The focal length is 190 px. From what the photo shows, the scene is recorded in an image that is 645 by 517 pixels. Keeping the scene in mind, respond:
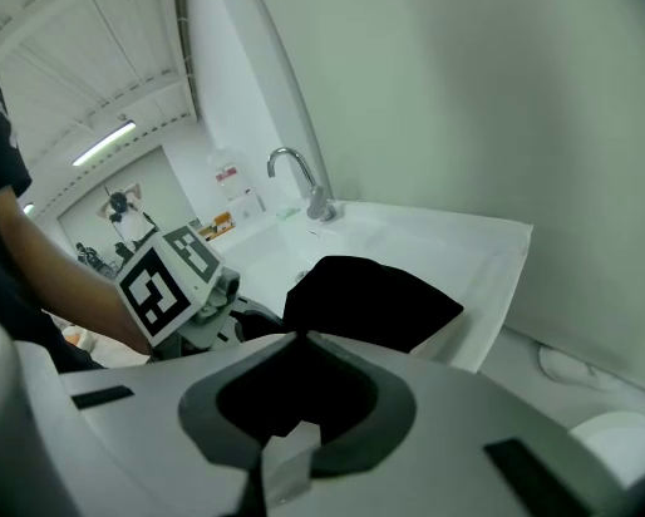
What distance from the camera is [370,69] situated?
356 millimetres

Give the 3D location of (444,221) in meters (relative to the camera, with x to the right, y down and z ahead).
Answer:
(0.237, -0.066, 0.331)

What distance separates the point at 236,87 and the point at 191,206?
11.871ft

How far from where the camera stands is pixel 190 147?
2.955 metres

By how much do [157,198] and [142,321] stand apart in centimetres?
463.6

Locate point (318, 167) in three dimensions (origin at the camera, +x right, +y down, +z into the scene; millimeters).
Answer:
(-15, -397, 770)

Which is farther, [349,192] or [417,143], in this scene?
[349,192]

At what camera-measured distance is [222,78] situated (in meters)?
0.780

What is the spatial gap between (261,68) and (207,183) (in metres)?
3.687

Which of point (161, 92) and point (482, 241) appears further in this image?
point (161, 92)

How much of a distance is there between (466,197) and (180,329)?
1.852ft

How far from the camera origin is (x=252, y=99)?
641 mm

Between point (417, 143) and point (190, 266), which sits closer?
point (190, 266)

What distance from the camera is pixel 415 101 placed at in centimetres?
33.8

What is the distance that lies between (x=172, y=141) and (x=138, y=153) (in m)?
0.800

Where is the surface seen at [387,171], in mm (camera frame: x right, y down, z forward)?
(207, -268, 544)

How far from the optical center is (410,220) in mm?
391

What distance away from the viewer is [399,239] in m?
0.399

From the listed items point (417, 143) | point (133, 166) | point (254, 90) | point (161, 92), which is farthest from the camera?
point (133, 166)

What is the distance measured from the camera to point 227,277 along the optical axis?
165 millimetres

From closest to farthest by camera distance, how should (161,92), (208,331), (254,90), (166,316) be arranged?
1. (166,316)
2. (208,331)
3. (254,90)
4. (161,92)

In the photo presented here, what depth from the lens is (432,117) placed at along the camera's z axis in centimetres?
33.6

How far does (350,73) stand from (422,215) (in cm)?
46.5
